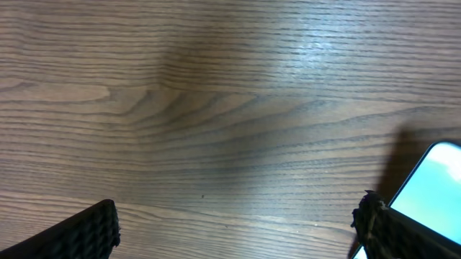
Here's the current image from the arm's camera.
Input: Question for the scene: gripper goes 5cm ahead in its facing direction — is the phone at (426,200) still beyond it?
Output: yes
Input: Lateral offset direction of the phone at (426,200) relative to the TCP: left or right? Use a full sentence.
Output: The phone at (426,200) is positioned to the gripper's right.
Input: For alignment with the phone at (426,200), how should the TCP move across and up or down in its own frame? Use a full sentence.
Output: The in-plane displacement from the gripper axis to the phone at (426,200) amounts to 17.5cm to the right and 7.5cm down.
